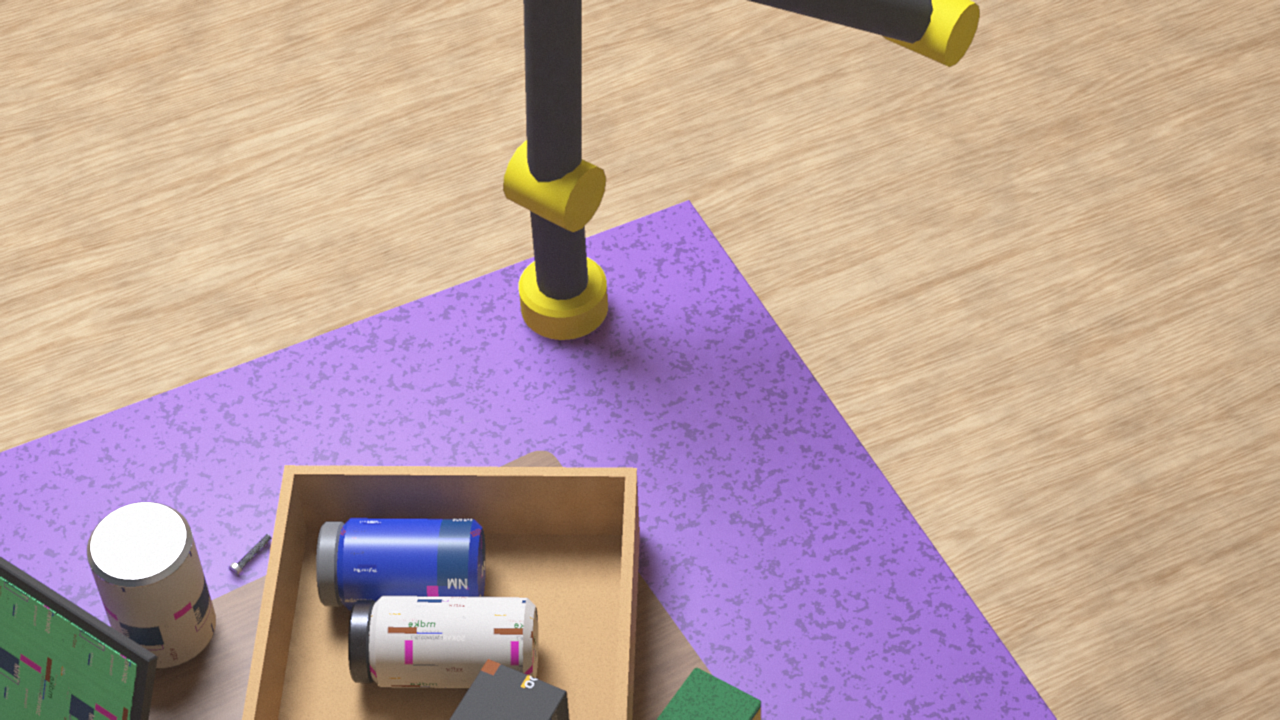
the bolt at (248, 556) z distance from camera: 1.8 m
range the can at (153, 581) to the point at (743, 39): 1.7 m
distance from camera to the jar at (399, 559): 1.7 m
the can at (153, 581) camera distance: 1.6 m
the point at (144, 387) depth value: 2.8 m
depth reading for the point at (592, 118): 3.0 m
